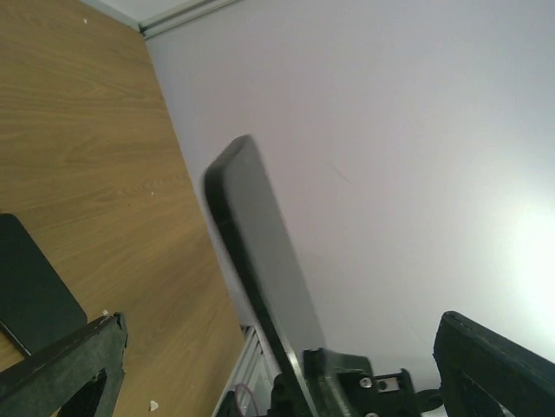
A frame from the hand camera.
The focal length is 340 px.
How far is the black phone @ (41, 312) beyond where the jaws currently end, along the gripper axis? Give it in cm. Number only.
18.2
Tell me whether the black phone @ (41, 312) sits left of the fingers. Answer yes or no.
Yes
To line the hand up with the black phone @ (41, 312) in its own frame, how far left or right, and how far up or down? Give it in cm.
left: 22.9, down: 15.7
